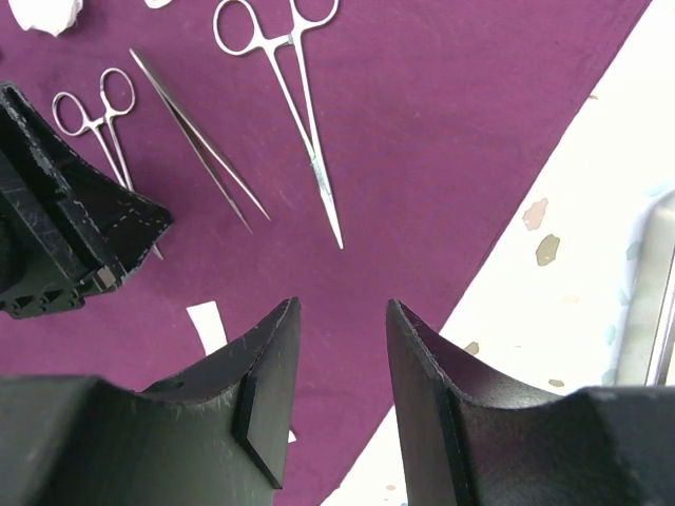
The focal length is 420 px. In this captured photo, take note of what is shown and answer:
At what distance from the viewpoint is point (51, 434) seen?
0.031 m

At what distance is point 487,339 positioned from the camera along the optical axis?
266 millimetres

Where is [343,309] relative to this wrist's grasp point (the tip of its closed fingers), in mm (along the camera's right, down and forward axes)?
(0, 15, 127)

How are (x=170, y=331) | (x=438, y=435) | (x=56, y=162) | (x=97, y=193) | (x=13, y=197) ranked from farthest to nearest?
1. (x=170, y=331)
2. (x=97, y=193)
3. (x=56, y=162)
4. (x=13, y=197)
5. (x=438, y=435)

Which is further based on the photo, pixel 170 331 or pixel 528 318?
pixel 170 331

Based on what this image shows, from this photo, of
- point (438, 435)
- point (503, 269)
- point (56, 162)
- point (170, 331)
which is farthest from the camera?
point (170, 331)

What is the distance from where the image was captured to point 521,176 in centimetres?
23.3

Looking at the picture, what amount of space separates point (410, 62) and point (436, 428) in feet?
0.692

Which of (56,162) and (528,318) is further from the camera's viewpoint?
(528,318)

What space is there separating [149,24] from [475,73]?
19.5 centimetres

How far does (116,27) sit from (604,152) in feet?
0.969

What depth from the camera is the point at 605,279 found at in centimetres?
24.2

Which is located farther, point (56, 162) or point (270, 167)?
point (270, 167)

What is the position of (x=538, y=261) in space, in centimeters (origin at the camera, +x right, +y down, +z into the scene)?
(11.5, 0.1, 24.6)

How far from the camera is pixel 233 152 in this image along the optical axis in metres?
0.260

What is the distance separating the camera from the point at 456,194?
0.796ft

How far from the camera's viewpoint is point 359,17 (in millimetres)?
226

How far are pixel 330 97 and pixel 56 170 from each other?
144 millimetres

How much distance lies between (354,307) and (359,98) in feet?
0.424

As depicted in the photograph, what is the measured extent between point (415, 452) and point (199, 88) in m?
0.243

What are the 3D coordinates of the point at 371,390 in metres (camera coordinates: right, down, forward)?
(0.018, 0.091, 0.289)

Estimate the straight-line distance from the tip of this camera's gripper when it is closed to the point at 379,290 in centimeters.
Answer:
12.1

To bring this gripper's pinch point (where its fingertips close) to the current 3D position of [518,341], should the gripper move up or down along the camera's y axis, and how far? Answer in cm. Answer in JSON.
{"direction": "down", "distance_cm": 3.4}

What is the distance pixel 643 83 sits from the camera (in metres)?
0.212

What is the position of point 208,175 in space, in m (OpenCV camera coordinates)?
(-0.089, -0.054, 0.267)

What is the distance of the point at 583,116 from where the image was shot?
0.724 feet

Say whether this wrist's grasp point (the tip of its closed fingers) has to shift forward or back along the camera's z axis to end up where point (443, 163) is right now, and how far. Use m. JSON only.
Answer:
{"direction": "forward", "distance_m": 0.090}
